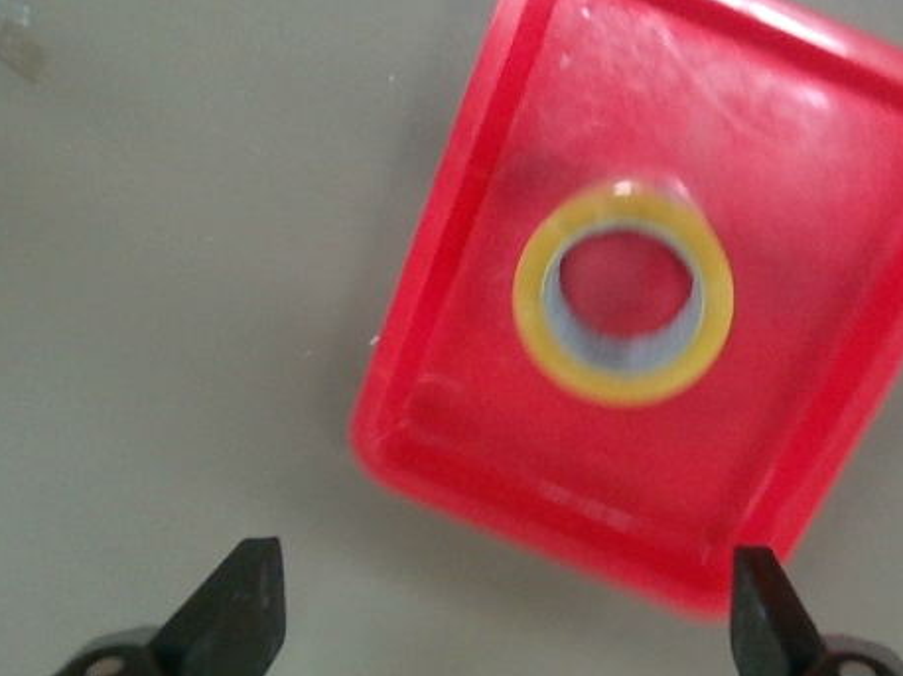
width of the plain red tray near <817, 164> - 27 centimeters
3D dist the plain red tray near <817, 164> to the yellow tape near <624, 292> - 13 centimeters
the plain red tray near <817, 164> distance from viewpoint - 40 centimeters
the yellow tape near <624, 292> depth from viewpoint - 44 centimeters
